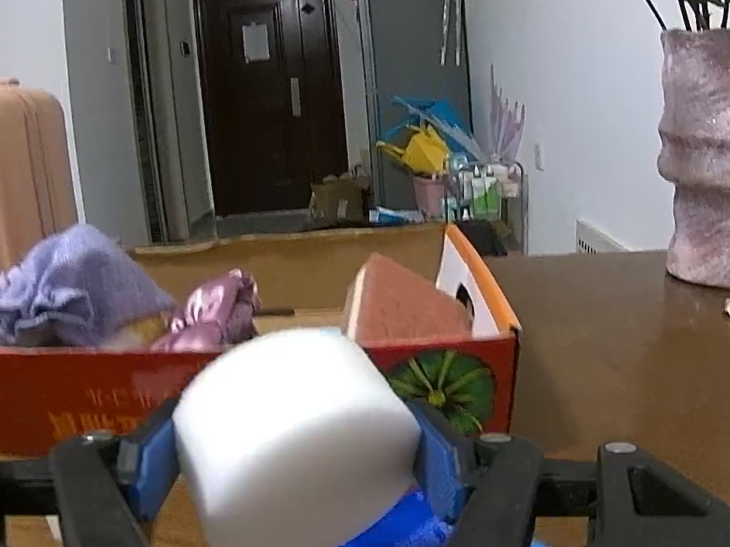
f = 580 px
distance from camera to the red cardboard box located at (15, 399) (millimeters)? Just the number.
281

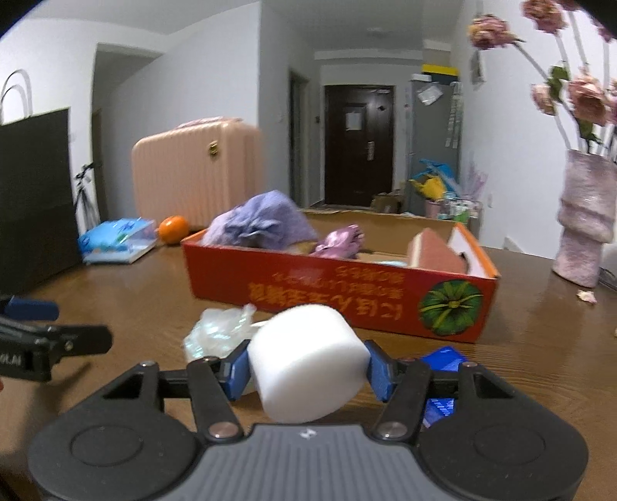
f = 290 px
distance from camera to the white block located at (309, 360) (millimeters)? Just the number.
105

